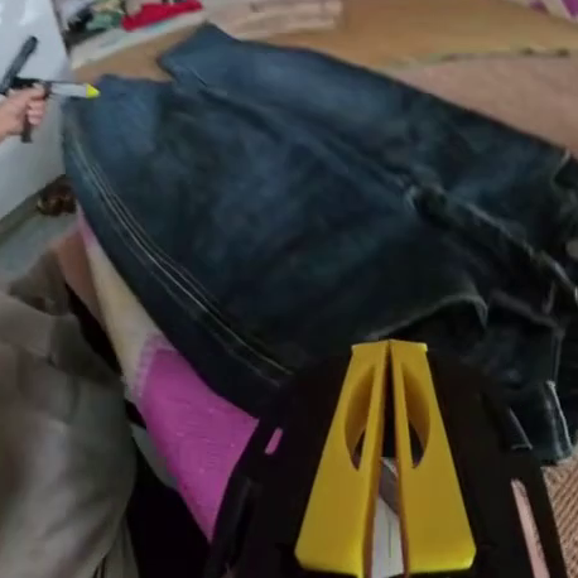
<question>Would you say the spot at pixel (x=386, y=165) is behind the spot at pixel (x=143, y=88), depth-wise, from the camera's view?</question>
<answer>No.</answer>
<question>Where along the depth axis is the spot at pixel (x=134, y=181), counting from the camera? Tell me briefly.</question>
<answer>523 mm or so.</answer>
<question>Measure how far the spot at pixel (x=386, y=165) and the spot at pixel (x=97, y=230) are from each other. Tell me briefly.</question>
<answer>Estimated: 405 mm.</answer>
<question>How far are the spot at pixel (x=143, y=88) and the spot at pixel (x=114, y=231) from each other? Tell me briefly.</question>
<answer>Estimated: 526 mm.</answer>
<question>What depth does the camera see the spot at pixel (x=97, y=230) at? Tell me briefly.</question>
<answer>Roughly 490 mm.</answer>
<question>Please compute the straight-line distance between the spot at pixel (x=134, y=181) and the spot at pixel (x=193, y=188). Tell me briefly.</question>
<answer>About 123 mm, straight-line.</answer>
